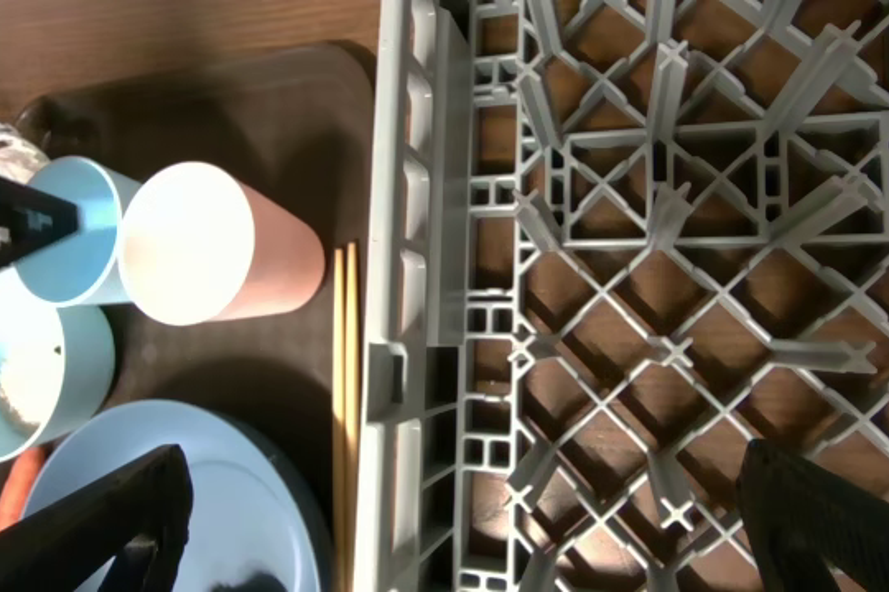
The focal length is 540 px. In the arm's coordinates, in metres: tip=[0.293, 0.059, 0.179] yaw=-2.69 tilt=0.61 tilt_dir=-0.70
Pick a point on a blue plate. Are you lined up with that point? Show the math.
Blue plate: at (259, 541)
Going straight down, the gripper lands at: (569, 405)
Gap right in the image ≈ -0.181 m
Gap up in the image ≈ -0.085 m
Image right, in the arm's axes = (cos(yaw), sin(yaw)) = (cos(-2.69), sin(-2.69)) = (-0.900, -0.436)
Image up, in the arm's axes = (-sin(yaw), cos(yaw)) = (0.436, -0.900)
Move = gap right × image right + gap up × image up = -0.181 × (-0.900, -0.436) + (-0.085) × (0.436, -0.900) = (0.126, 0.155) m
Target = tip + move = (0.293, 0.059) + (0.126, 0.155) = (0.419, 0.214) m
Distance to move = √(0.126² + 0.155²) = 0.200 m
Lined up (within 0.02 m)? 0.200 ≥ 0.02, so no
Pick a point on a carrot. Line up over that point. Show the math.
Carrot: at (20, 476)
Going straight down, the gripper lands at: (569, 405)
Gap right in the image ≈ -0.361 m
Gap up in the image ≈ -0.057 m
Image right, in the arm's axes = (cos(yaw), sin(yaw)) = (cos(-2.69), sin(-2.69)) = (-0.900, -0.436)
Image up, in the arm's axes = (-sin(yaw), cos(yaw)) = (0.436, -0.900)
Move = gap right × image right + gap up × image up = -0.361 × (-0.900, -0.436) + (-0.057) × (0.436, -0.900) = (0.300, 0.209) m
Target = tip + move = (0.293, 0.059) + (0.300, 0.209) = (0.593, 0.268) m
Distance to move = √(0.300² + 0.209²) = 0.366 m
Lined up before the move (within 0.02 m)? 0.366 ≥ 0.02, so no
